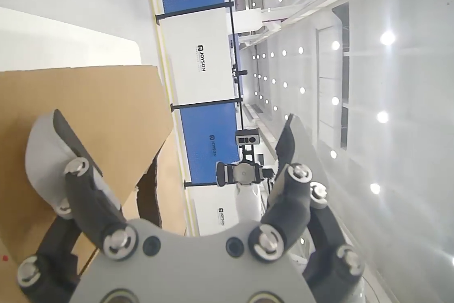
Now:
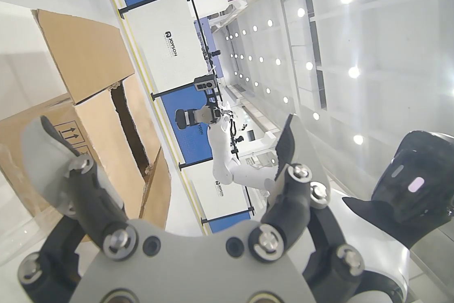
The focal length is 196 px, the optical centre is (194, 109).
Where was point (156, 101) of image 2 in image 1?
[174, 113]
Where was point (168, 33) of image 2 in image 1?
[200, 47]
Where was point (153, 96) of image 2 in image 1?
[172, 107]
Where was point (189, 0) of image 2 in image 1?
[228, 17]
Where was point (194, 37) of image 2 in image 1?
[226, 55]
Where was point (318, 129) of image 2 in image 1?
[333, 169]
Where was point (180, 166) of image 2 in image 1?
[185, 184]
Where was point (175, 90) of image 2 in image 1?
[196, 105]
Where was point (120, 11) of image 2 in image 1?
[156, 17]
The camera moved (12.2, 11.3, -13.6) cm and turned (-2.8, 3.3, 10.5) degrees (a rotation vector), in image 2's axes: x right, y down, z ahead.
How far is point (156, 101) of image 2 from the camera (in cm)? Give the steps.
Match in image 1: (174, 113)
Lens distortion: small
Corrected for the turn = (174, 113) rotated by (2.8, -3.3, -10.5) degrees = (163, 108)
Disparity in x = 163 - 156 = 7 px, too small to triangulate
Depth ≈ 337.1 cm
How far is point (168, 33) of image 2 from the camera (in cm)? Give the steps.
Match in image 1: (200, 47)
Lens distortion: small
Corrected for the turn = (200, 47) rotated by (2.8, -3.3, -10.5) degrees = (176, 37)
Disparity in x = 176 - 168 = 8 px, too small to triangulate
Depth ≈ 297.5 cm
